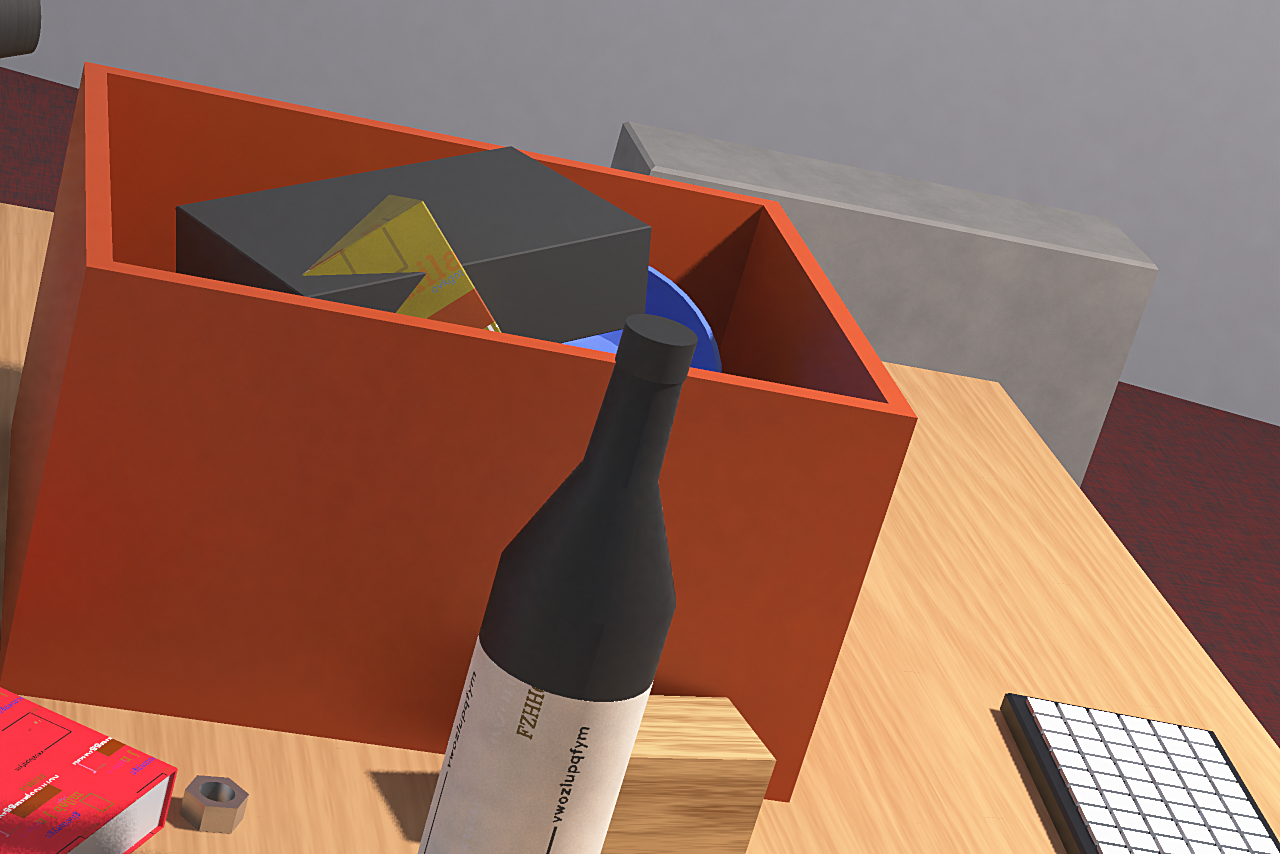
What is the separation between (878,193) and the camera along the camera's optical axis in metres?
2.69

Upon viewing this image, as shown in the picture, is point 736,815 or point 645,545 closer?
point 645,545

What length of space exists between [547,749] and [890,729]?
423 mm

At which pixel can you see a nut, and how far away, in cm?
(214, 804), 124.7 cm

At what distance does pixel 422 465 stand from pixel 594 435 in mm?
195

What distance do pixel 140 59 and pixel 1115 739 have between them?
337.5 cm

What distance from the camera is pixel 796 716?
1.40 m

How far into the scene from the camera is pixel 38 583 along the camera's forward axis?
4.238 ft

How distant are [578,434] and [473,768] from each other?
0.21 metres

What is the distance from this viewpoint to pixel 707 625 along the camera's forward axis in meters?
1.37

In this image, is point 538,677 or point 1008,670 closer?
point 538,677

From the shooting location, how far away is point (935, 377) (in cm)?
208.0

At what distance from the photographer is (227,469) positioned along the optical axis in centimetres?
128.5

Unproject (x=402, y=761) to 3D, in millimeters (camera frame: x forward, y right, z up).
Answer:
(1354, -116, -163)

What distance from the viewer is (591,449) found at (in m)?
1.13

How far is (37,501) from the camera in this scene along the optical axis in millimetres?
1275

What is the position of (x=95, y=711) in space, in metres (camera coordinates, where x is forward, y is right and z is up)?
(1.319, -0.258, -0.135)

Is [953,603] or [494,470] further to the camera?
[953,603]
